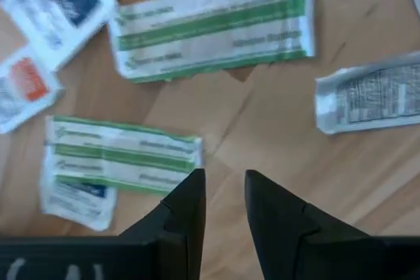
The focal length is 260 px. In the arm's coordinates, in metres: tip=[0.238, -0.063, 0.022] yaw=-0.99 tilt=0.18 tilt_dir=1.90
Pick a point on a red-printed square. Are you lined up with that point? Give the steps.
Red-printed square: at (14, 86)
Where the gripper would land: (232, 161)
Gap right in the image ≈ -0.125 m
Gap up in the image ≈ 0.036 m
Image right, in the arm's axes = (cos(yaw), sin(yaw)) = (cos(-0.99), sin(-0.99)) = (0.549, -0.836)
Image up, in the arm's axes = (-sin(yaw), cos(yaw)) = (0.836, 0.549)
Move = gap right × image right + gap up × image up = -0.125 × (0.549, -0.836) + 0.036 × (0.836, 0.549) = (-0.039, 0.124) m
New position = tip + move = (0.238, -0.063) + (-0.039, 0.124) = (0.199, 0.061) m
Distance to move = √((-0.039)² + 0.124²) = 0.130 m
Lined up (within 0.02 m)? 0.130 ≥ 0.02, so no
